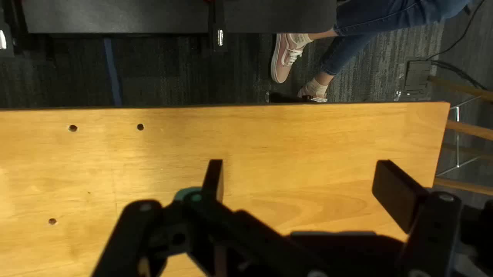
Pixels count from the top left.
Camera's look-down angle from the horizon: 67 deg
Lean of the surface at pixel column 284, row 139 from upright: 90 deg
